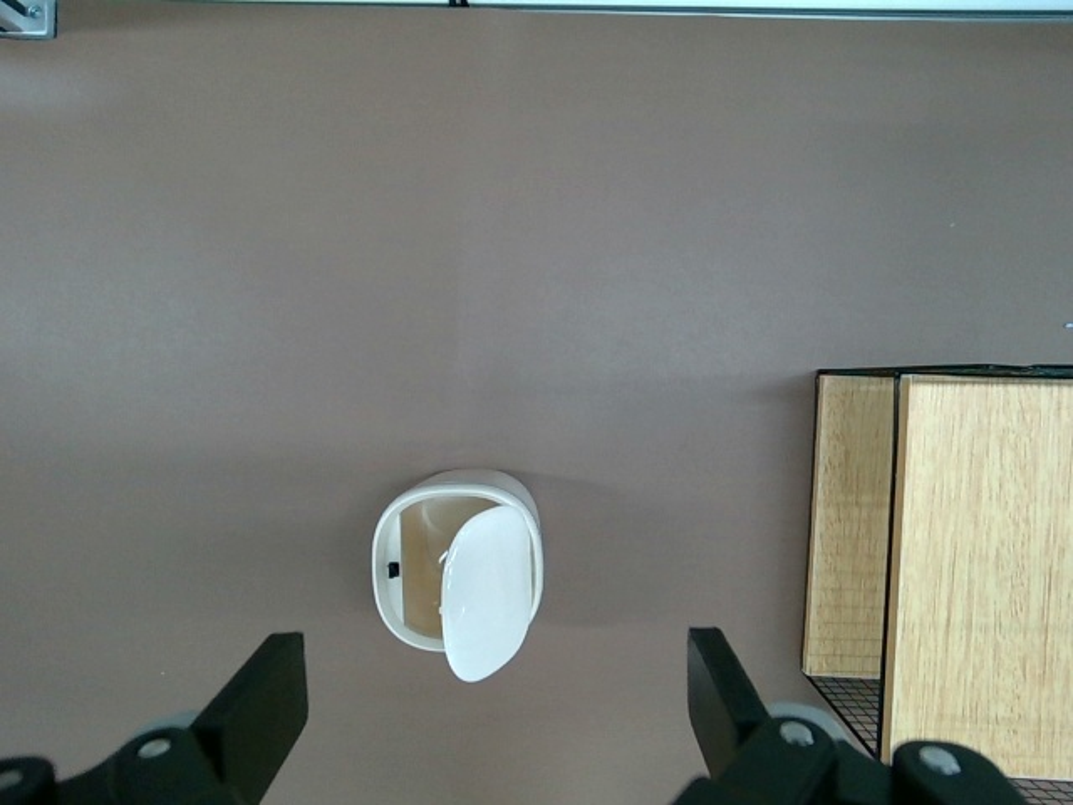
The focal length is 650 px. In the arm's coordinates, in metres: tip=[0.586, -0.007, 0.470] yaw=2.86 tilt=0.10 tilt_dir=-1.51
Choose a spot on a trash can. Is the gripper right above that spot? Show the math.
Trash can: at (403, 579)
Spot straight below the gripper: (554, 442)
Gap right in the image ≈ -0.117 m
Gap up in the image ≈ -0.094 m
Image right, in the arm's axes = (cos(yaw), sin(yaw)) = (cos(2.86), sin(2.86)) = (-0.961, 0.278)
Image up, in the arm's axes = (-sin(yaw), cos(yaw)) = (-0.278, -0.961)
Move = gap right * image right + gap up * image up = -0.117 * (-0.961, 0.278) + (-0.094) * (-0.278, -0.961) = (0.139, 0.058) m
Target = tip + move = (0.586, -0.007) + (0.139, 0.058) = (0.725, 0.051) m
Distance to move = sqrt(0.139^2 + 0.058^2) = 0.151 m
Lined up (within 0.02 m)? 0.151 >= 0.02, so no
